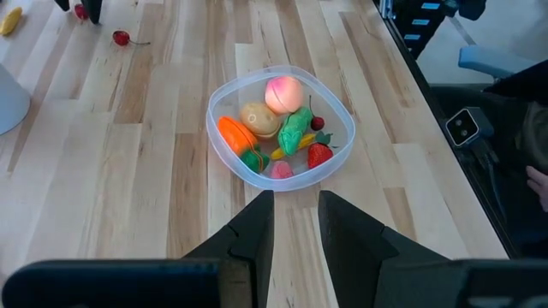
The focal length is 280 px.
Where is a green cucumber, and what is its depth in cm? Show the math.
Location: (296, 131)
Opposite edges: (284, 123), (303, 134)
Span in pixels = √((303 − 284)² + (134 − 123)²) = 22 px
Real span ≈ 2.8 cm
Distance from the camera = focal length × real span / span in pixels = 280 × 2.8 / 22 = 35.6 cm
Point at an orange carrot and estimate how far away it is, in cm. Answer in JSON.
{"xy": [234, 134], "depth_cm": 33.7}
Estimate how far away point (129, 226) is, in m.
0.30
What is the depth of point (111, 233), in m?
0.30
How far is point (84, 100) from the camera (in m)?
0.39
